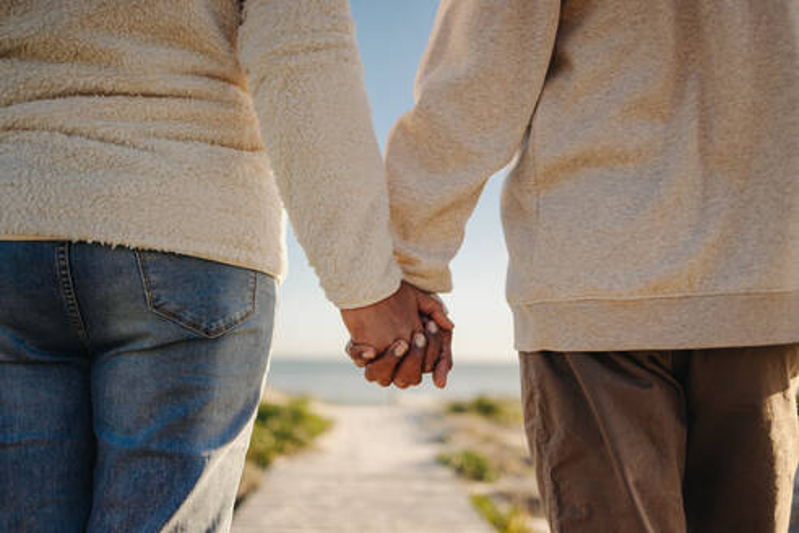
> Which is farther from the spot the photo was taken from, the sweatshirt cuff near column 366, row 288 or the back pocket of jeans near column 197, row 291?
the sweatshirt cuff
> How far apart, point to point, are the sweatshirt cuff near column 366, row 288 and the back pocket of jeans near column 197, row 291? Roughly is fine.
approx. 21 centimetres
